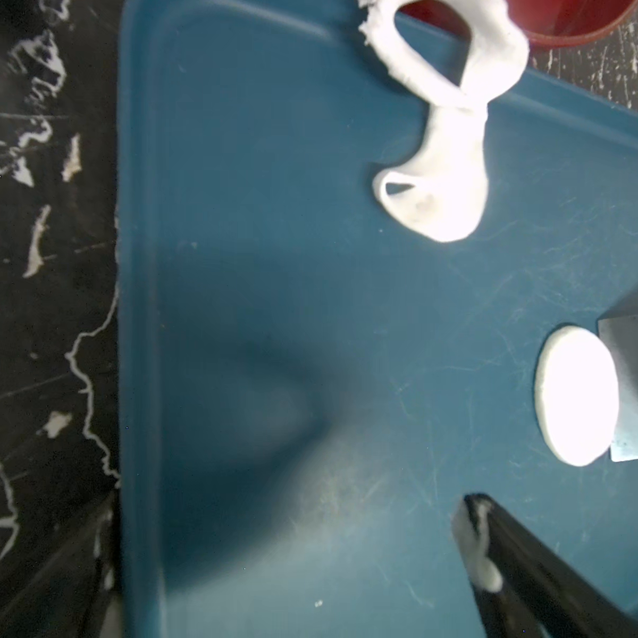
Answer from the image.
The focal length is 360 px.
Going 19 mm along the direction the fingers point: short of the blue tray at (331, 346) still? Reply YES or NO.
YES.
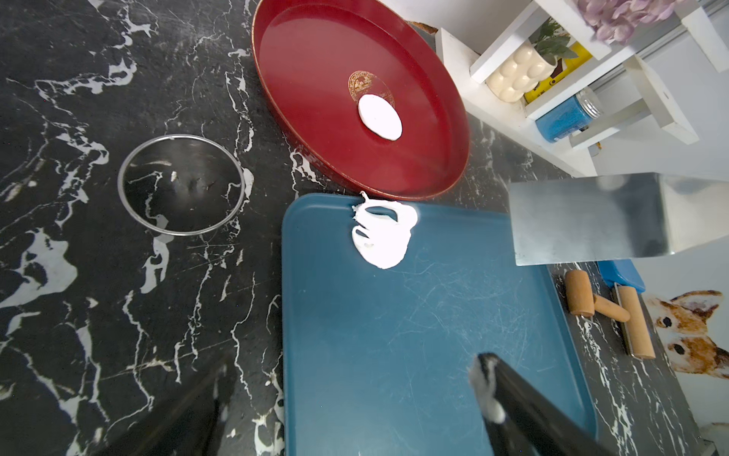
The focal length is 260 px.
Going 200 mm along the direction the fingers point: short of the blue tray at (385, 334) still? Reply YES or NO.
NO.
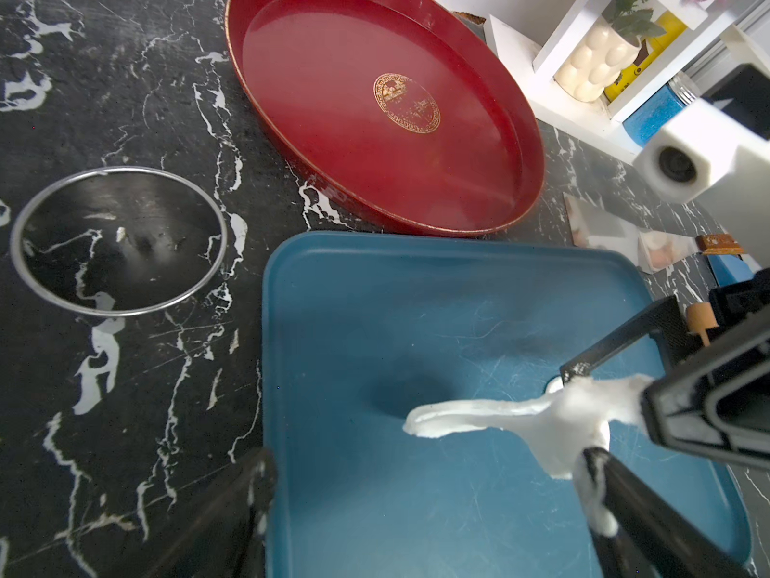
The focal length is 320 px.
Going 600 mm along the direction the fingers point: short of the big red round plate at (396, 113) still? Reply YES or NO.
NO.
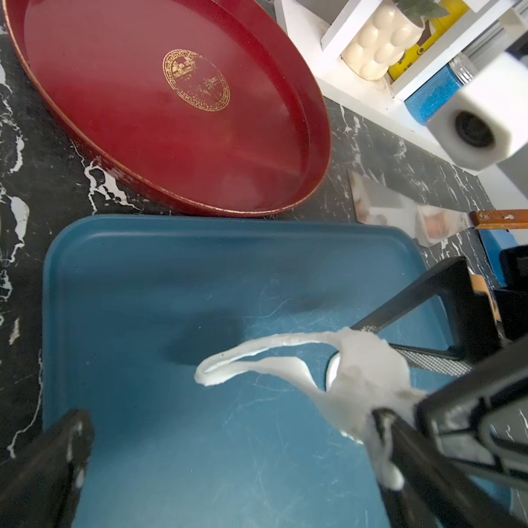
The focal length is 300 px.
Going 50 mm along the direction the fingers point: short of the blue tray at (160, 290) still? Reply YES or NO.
YES.
